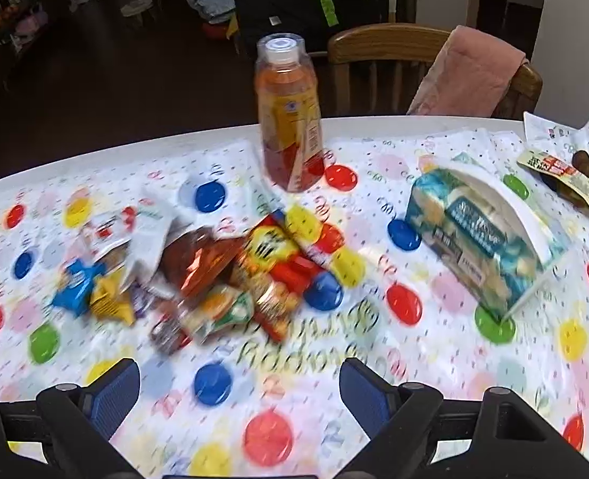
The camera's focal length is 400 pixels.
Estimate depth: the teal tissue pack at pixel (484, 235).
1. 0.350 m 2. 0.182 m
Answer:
1. 0.350 m
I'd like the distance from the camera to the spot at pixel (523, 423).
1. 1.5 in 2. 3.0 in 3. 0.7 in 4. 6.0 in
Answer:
2. 3.0 in
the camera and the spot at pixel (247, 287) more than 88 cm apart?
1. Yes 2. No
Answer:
2. No
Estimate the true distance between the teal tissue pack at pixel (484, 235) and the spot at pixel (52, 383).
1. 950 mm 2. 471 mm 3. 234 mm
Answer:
2. 471 mm
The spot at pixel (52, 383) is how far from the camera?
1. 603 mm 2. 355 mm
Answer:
2. 355 mm
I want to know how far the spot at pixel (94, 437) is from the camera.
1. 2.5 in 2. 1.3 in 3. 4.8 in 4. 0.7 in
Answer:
1. 2.5 in
